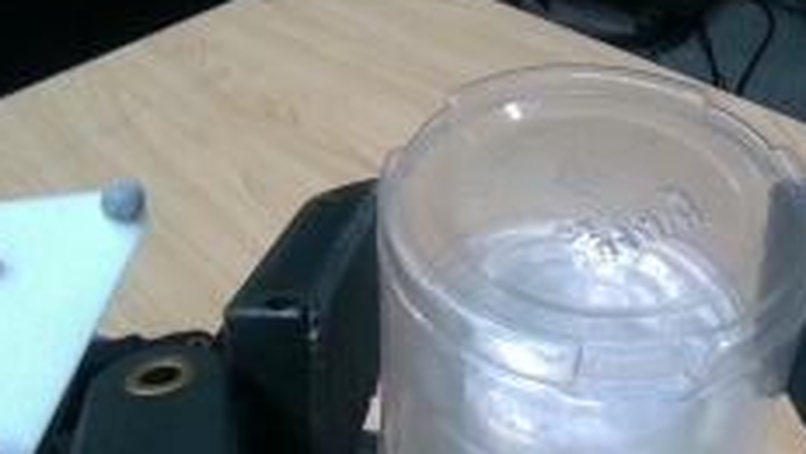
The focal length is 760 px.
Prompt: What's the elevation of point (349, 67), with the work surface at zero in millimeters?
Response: 0

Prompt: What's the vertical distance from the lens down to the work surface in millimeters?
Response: 264

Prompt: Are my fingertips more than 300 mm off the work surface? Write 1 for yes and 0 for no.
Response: 0

